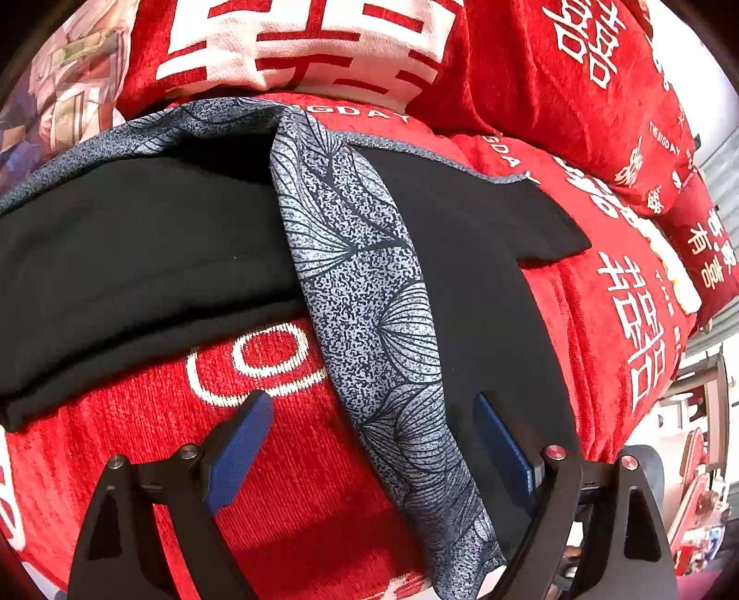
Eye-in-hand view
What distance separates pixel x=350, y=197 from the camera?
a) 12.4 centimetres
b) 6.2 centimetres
a)
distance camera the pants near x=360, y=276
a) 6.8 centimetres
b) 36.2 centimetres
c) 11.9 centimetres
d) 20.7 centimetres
c)
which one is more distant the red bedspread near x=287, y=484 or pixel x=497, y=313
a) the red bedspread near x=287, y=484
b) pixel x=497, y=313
b)
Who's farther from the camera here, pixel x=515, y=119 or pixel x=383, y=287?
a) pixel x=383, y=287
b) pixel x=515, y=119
b)
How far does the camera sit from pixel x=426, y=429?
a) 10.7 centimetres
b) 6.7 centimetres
a)
